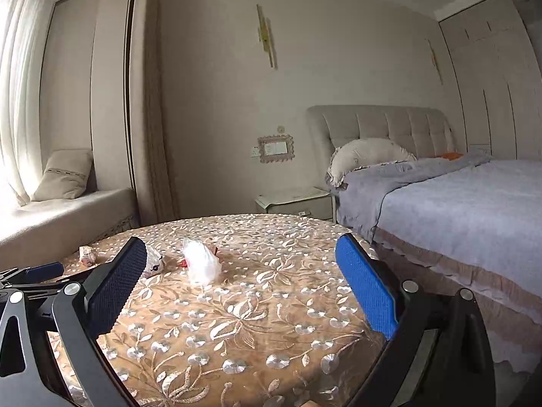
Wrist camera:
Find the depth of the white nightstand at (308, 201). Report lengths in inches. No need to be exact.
Maybe 56 in.
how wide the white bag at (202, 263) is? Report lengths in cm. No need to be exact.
Something like 5 cm.
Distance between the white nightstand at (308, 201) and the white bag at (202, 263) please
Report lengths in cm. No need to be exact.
Estimated: 116 cm.
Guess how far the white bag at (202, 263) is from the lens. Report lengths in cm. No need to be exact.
36 cm, roughly.
